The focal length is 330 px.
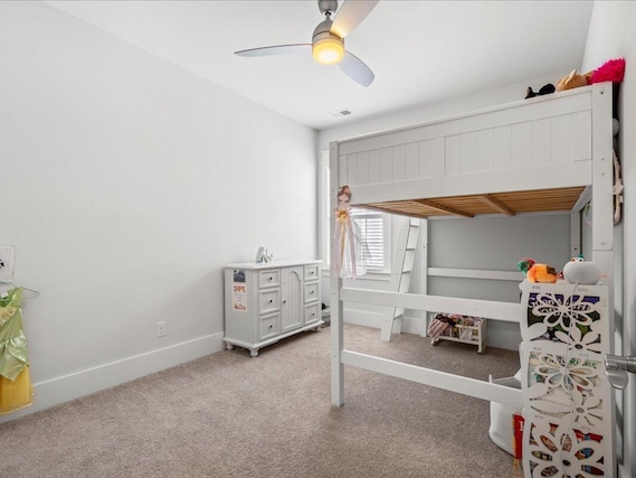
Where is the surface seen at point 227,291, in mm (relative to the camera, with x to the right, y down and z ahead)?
(-890, 515, 3232)

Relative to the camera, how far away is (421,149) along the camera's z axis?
172 cm

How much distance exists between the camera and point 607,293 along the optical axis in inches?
48.3

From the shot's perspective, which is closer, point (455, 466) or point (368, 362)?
point (455, 466)

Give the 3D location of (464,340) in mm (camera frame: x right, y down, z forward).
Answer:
(1395, 971, 3167)

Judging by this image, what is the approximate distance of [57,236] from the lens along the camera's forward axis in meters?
2.19

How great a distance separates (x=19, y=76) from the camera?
6.67ft

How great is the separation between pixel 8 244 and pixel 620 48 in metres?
3.30

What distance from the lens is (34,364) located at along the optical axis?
2.08 meters

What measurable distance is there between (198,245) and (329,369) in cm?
162

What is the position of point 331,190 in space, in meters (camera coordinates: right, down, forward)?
(0.08, -0.31, 2.13)

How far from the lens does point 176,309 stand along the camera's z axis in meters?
2.88

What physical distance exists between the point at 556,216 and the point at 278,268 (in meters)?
2.64

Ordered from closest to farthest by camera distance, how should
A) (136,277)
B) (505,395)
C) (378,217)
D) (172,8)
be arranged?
(505,395) < (172,8) < (136,277) < (378,217)

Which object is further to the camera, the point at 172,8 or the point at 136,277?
the point at 136,277

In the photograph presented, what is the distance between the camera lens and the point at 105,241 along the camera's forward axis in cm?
243

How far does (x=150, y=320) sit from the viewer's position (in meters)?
2.69

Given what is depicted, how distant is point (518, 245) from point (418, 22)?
2.20 m

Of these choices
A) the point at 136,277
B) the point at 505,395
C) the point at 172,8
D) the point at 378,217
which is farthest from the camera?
the point at 378,217

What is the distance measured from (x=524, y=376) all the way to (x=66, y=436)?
234 centimetres

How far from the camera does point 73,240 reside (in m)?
2.26

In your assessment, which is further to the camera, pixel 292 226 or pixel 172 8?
pixel 292 226

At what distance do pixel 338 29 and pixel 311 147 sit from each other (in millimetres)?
2682
